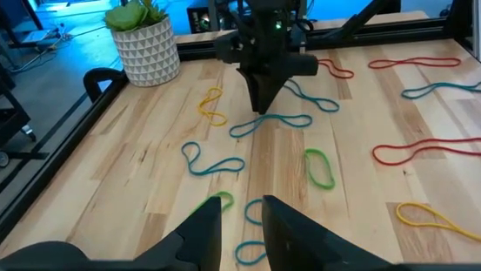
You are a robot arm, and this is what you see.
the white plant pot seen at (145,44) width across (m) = 0.124
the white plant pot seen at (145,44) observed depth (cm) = 59.1
